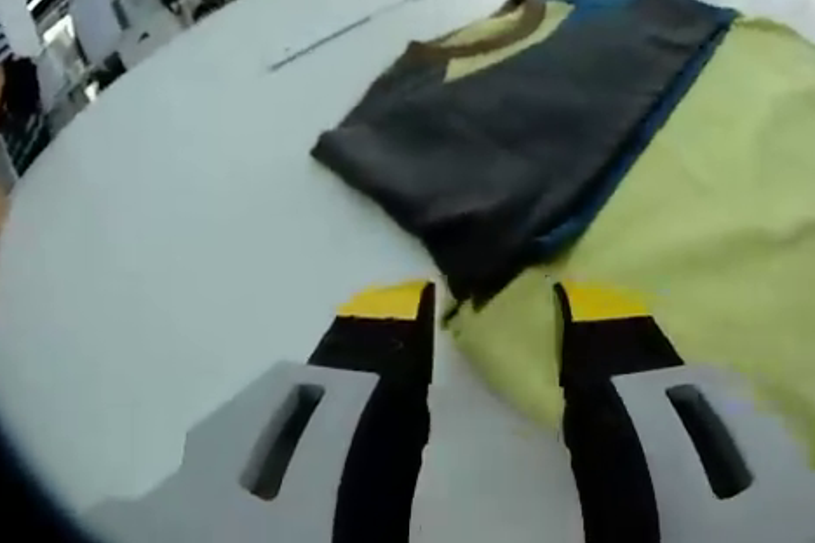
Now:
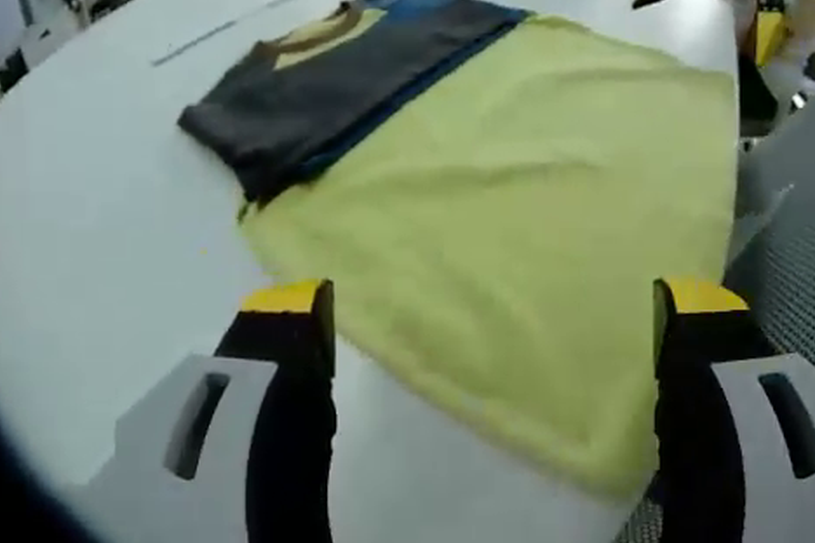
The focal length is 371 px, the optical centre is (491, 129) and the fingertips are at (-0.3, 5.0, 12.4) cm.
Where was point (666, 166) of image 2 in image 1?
out of view
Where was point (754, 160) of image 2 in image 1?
out of view
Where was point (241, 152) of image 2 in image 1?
[436, 215]
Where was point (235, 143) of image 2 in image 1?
[421, 199]
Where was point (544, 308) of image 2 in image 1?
out of view
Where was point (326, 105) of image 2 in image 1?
[549, 138]
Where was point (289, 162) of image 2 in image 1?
[522, 235]
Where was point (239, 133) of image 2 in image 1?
[420, 179]
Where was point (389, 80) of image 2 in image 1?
[625, 102]
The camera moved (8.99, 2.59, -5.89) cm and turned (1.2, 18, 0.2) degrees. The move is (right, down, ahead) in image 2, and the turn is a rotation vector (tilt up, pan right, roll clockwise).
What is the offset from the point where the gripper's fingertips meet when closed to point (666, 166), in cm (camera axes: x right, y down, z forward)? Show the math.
In image 1: out of view, so can't triangulate
Estimated depth ≈ 23.3 cm
Right of the camera ≈ 12.0 cm
Down from the camera ≈ 2.5 cm
From the fingertips = (right, down, depth) - fingertips = (12.0, 2.5, 23.3) - (-0.3, 5.0, 12.4) = (12.3, -2.5, 10.9) cm
Between the fingers? no
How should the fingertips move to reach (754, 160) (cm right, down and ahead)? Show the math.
In image 1: out of view, so can't triangulate
Estimated depth ≈ 23.4 cm
Right of the camera ≈ 20.5 cm
Down from the camera ≈ 2.4 cm
From the fingertips = (right, down, depth) - fingertips = (20.5, 2.4, 23.4) - (-0.3, 5.0, 12.4) = (20.8, -2.6, 11.0) cm
Between the fingers? no
